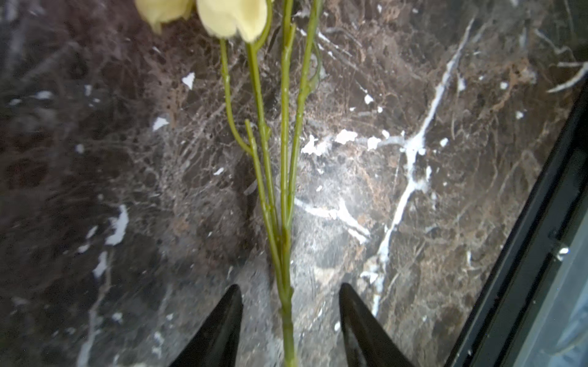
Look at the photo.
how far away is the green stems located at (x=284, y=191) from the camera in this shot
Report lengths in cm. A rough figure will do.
The green stems located at (x=284, y=191) sits about 13 cm away.
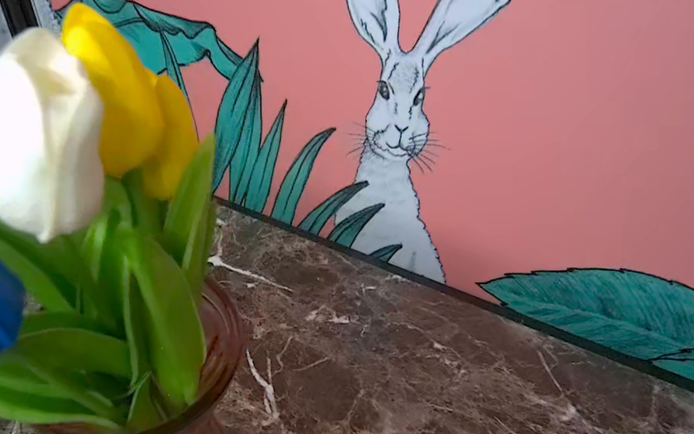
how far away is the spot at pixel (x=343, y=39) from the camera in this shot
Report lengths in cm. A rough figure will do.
The spot at pixel (x=343, y=39) sits about 53 cm away.
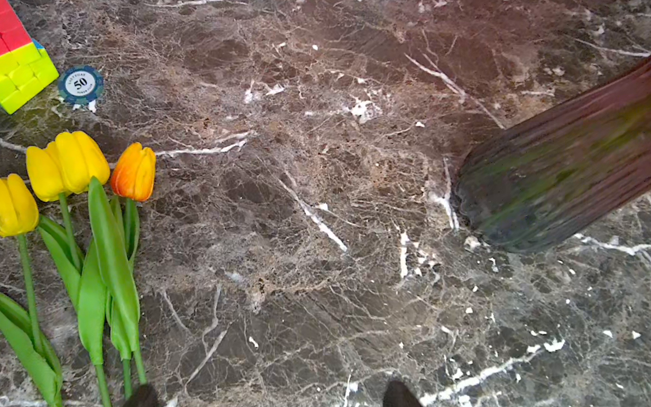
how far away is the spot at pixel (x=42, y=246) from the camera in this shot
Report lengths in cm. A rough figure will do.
The spot at pixel (x=42, y=246) sits about 27 cm away.
